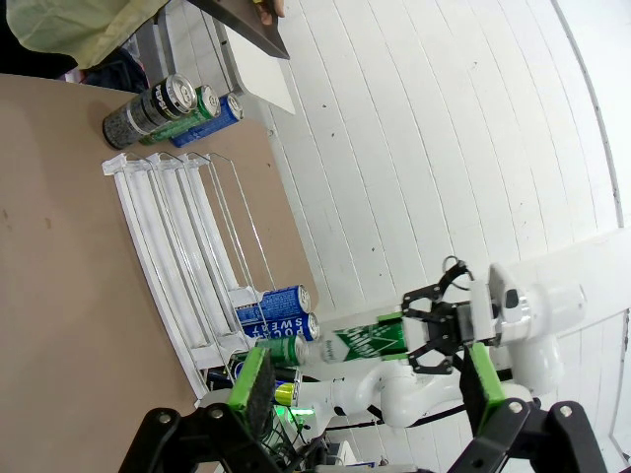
[request] Is it the case that pixel [278, 249] lies farther from the camera than pixel [585, 235]?
[reply] no
[request] Farther one, pixel [617, 281] or pixel [233, 320]?
[reply] Pixel [617, 281] is deeper.
[request] In this picture, how far from the camera is pixel [513, 54] in cm?
[reply] Somewhere near 156.7 centimetres.
[request] please estimate depth for pixel [61, 163]
I need it in cm.
[reply] Somewhere near 34.3 centimetres.
